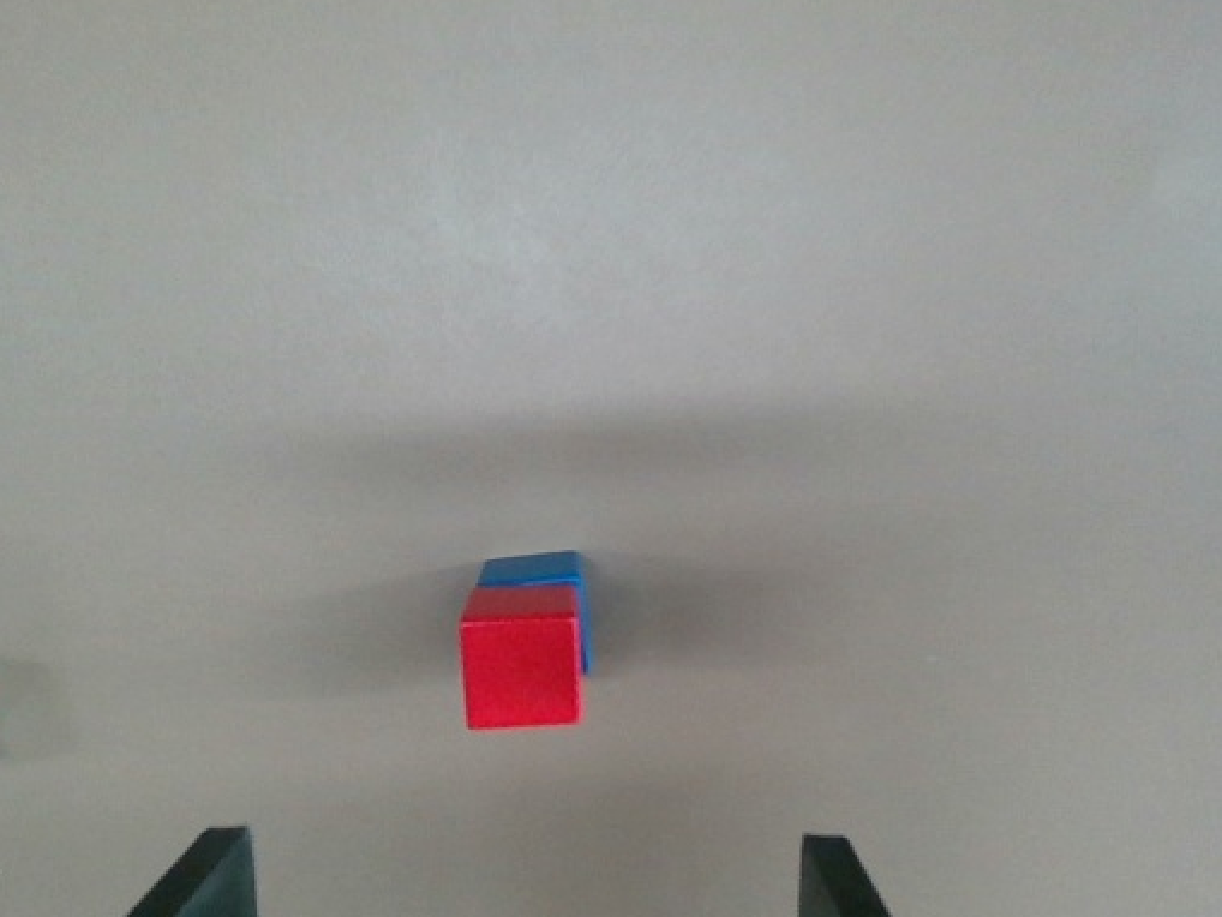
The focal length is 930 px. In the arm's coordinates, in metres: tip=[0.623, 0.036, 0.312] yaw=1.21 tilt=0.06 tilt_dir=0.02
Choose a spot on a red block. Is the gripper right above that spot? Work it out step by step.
Red block: at (519, 632)
Going straight down, the gripper lands at: (555, 528)
Gap right in the image ≈ -0.014 m
Gap up in the image ≈ -0.025 m
Image right, in the arm's axes = (cos(yaw), sin(yaw)) = (cos(1.21), sin(1.21)) = (0.353, 0.936)
Image up, in the arm's axes = (-sin(yaw), cos(yaw)) = (-0.936, 0.353)
Move = gap right × image right + gap up × image up = -0.014 × (0.353, 0.936) + (-0.025) × (-0.936, 0.353) = (0.018, -0.022) m
Goal = tip + move = (0.623, 0.036) + (0.018, -0.022) = (0.641, 0.014) m
Distance to move = √(0.018² + (-0.022)²) = 0.028 m
Lined up (within 0.02 m)? 0.028 ≥ 0.02, so no
